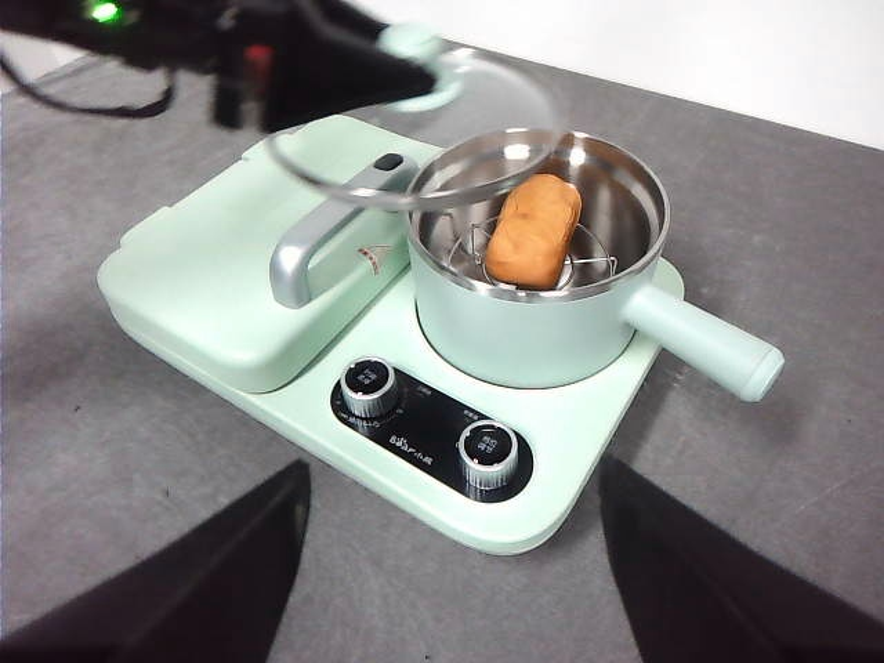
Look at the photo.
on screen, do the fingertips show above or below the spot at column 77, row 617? above
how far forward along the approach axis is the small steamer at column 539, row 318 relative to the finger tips approx. 21.2 cm
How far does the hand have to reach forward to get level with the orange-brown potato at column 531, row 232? approx. 25.5 cm
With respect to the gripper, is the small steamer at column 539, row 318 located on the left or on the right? right
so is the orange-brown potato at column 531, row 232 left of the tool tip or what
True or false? false
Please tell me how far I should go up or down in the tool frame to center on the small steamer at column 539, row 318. down by 4.4 cm
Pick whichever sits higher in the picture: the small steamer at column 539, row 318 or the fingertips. the small steamer at column 539, row 318
